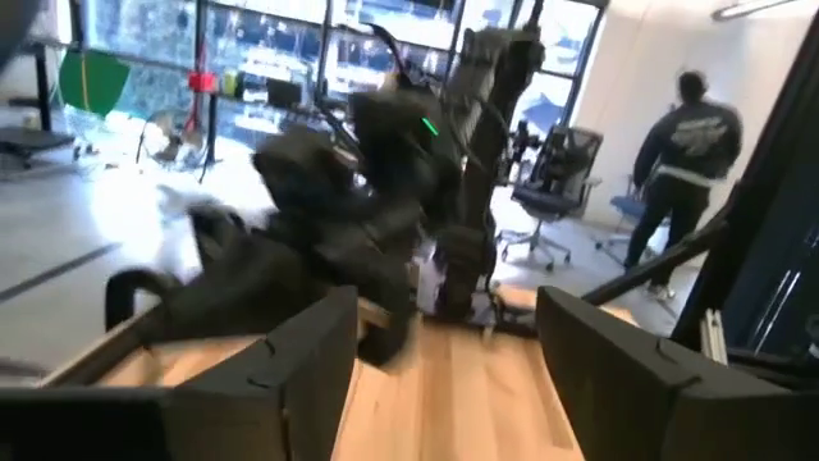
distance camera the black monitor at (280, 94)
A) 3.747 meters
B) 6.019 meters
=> A)
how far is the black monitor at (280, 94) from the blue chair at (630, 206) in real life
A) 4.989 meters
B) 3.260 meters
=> B)
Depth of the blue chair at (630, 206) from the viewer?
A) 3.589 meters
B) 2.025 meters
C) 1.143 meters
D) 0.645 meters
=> A)
